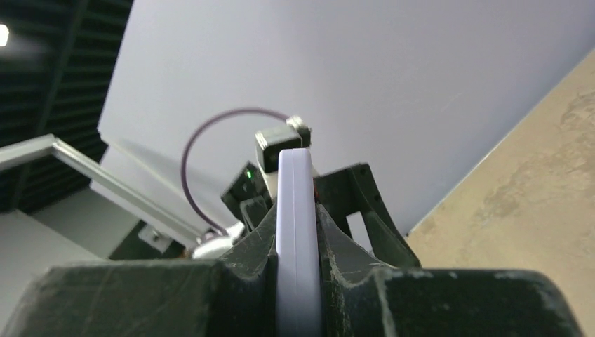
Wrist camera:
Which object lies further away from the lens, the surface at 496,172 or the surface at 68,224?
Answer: surface at 68,224
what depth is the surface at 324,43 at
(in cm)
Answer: 69.5
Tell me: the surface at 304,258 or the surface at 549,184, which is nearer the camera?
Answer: surface at 304,258
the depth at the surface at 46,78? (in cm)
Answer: 224.1
